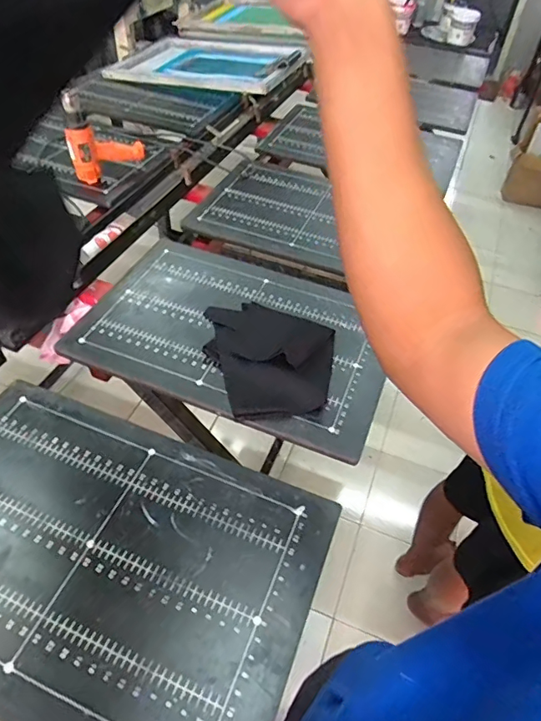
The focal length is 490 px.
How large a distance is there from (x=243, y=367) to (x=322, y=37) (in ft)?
2.041

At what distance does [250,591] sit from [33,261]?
506 mm

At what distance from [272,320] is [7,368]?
1.529 meters

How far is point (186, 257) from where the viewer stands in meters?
1.178

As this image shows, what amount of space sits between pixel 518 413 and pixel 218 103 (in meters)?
1.869

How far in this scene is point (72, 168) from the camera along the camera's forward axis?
1.416 m

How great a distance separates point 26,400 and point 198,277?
459 millimetres

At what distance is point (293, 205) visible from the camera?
1350 mm

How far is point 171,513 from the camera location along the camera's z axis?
2.375 feet

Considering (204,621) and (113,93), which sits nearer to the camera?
(204,621)

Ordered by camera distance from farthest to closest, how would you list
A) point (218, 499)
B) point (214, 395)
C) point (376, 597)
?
point (376, 597)
point (214, 395)
point (218, 499)

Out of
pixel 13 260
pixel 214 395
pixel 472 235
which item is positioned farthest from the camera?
pixel 472 235

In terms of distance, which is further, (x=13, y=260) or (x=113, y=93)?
(x=113, y=93)

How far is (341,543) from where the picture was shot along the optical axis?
5.164ft

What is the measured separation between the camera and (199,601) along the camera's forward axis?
64.5 centimetres

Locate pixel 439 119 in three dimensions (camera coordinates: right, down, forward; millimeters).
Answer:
(647, -922, 1877)

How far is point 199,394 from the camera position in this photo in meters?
0.885

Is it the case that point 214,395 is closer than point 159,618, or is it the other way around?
point 159,618

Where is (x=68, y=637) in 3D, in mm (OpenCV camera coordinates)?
(-251, 345, 610)

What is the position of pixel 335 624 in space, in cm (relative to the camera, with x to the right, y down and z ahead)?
(19.1, 78.0, 144.7)

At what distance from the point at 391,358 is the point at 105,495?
0.528m

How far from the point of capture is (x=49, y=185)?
0.582 metres

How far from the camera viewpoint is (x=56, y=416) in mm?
824
